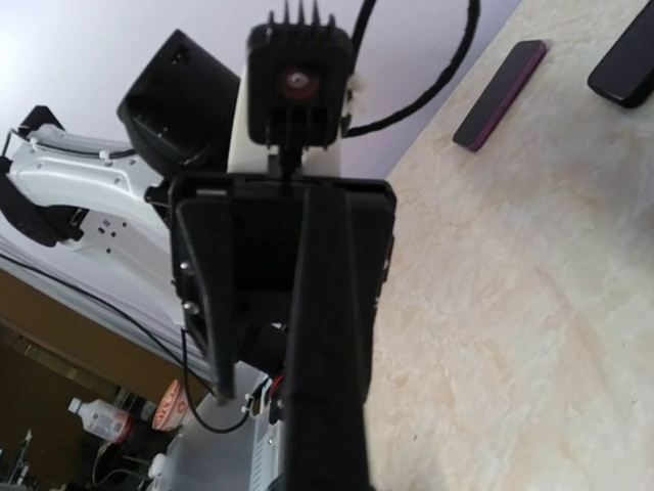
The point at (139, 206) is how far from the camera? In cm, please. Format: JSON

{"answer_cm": 36.8}

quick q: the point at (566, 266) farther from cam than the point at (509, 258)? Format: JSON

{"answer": false}

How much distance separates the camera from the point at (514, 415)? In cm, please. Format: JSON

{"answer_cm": 31.4}

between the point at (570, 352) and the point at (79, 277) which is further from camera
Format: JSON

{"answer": "point at (79, 277)"}

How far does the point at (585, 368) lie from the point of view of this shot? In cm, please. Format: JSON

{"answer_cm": 28.4}

